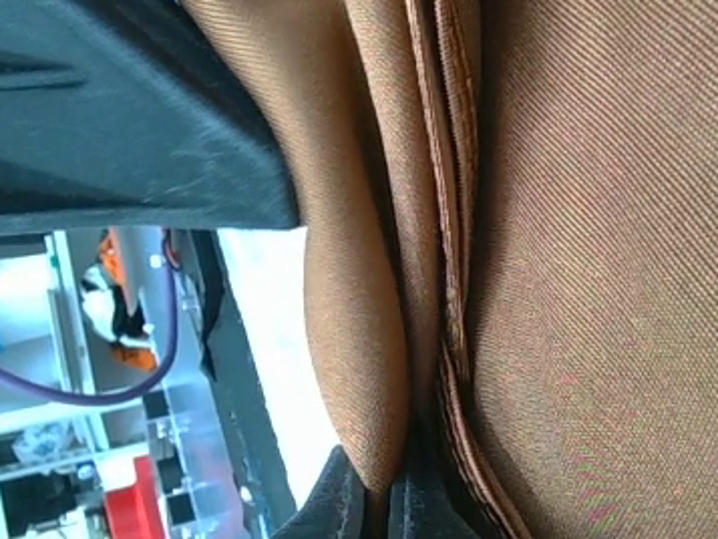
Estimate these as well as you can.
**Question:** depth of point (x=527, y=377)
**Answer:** 11.0 centimetres.

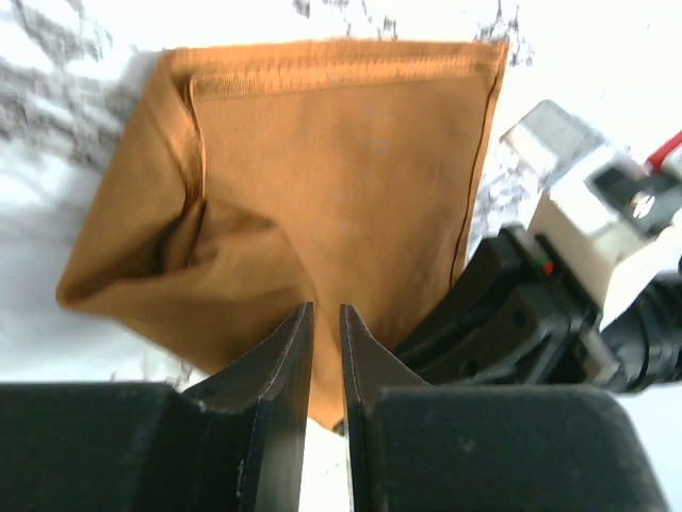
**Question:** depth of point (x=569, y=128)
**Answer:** 13.8 centimetres.

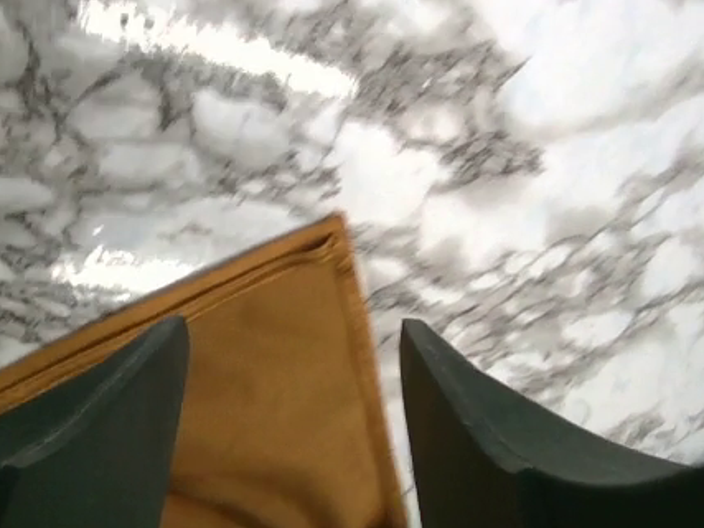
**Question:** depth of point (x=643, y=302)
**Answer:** 43.4 centimetres.

